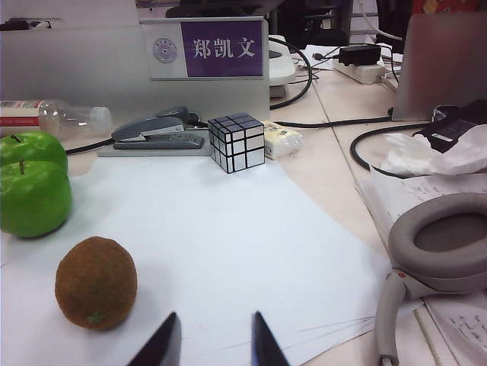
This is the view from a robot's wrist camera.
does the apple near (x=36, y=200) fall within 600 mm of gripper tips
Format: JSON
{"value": true}

